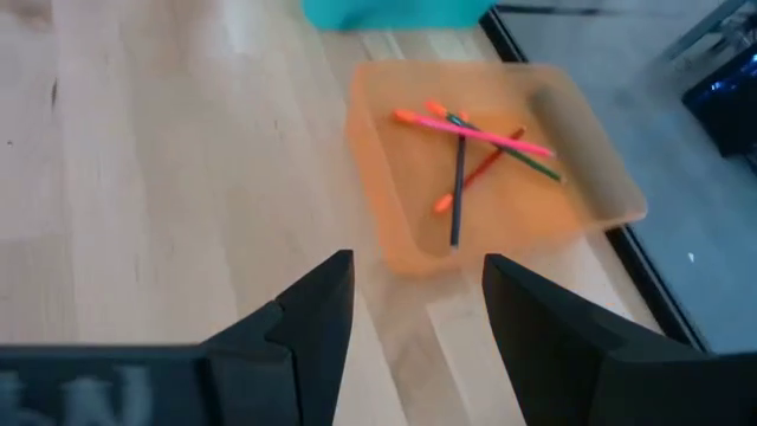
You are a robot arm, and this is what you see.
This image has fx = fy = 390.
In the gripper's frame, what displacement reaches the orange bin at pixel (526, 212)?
Right 14.4 cm, then down 8.4 cm, then forward 28.0 cm.

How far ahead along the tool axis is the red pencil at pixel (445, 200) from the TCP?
25.0 cm.

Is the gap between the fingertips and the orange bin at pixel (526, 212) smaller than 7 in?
No.

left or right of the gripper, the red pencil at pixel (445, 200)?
Right.

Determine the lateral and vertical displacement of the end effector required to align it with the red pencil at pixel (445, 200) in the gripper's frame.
Right 5.2 cm, then down 6.1 cm.

